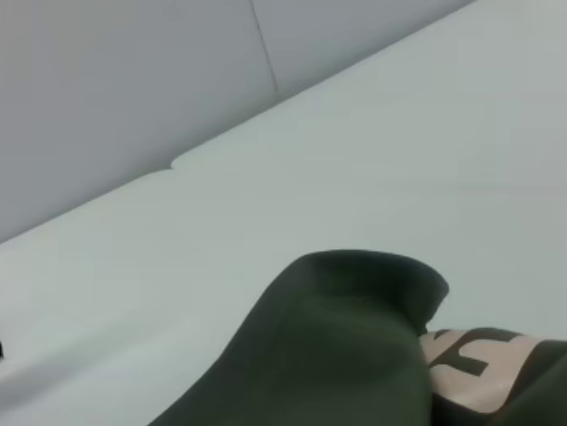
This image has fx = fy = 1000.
1. What depth does the camera see the spot at (233, 252) at (centimeters)? Just the number.
71.3
2. What depth does the camera see the spot at (238, 252) at (centimeters)? Just the number.
70.9
3. What depth does the camera see the spot at (453, 152) at (centimeters)? Just the number.
77.0
4. What depth does the camera see the spot at (203, 20) at (centimeters)? Just the number.
105.3
5. What depth does the camera see the spot at (424, 240) at (centimeters)? Just the number.
62.5
6. What depth does the camera see the spot at (0, 15) at (centimeters)? Just the number.
92.1
